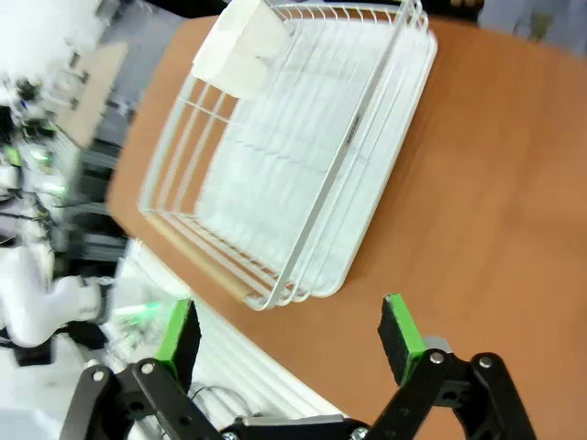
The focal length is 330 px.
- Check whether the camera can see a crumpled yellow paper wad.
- No.
- Between the surface at (x=513, y=82) and the desk @ (x=495, y=183), what's the distance? Use millimeters.
- About 147 millimetres apart.
